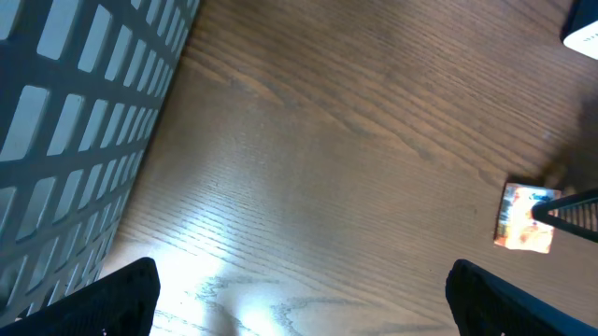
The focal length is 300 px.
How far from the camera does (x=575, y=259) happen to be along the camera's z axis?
1.271 feet

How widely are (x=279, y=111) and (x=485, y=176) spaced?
25.5cm

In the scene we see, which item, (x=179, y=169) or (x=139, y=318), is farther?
(x=179, y=169)

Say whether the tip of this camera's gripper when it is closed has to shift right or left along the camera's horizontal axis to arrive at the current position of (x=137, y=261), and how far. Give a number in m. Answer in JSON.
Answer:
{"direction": "left", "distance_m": 0.046}

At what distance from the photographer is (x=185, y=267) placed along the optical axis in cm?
32.4

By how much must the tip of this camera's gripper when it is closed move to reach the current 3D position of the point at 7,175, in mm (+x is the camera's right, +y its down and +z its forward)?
(-96, -32, 4)

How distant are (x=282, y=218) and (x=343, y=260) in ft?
0.283

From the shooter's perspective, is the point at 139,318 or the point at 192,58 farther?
the point at 192,58

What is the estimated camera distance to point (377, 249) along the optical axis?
0.351 meters

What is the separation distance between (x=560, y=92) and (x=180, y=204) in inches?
18.05

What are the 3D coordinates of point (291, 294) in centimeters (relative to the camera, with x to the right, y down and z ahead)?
(-1.1, 14.2, 34.3)

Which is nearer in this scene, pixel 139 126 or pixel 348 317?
pixel 139 126

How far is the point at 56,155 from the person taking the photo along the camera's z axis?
0.403ft

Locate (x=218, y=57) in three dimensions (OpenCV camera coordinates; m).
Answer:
(-0.084, -0.113, 0.307)

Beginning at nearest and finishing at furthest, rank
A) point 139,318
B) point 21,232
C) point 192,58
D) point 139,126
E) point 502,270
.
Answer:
point 139,318
point 21,232
point 139,126
point 192,58
point 502,270

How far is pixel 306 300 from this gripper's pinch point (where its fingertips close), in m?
0.277

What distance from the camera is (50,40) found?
9.6 centimetres

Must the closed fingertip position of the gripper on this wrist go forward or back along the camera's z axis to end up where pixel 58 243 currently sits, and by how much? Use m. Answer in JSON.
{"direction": "forward", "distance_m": 0.061}

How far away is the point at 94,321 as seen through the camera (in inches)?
2.68

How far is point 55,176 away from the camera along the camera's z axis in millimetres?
128

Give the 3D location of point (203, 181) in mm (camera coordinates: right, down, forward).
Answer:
(-102, 13, 318)

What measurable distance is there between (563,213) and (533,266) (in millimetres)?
95

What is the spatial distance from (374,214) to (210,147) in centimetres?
19.5

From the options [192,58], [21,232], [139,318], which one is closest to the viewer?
[139,318]

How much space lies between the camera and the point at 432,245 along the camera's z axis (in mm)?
359

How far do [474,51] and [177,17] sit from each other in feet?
1.028

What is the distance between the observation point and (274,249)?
1.100 feet
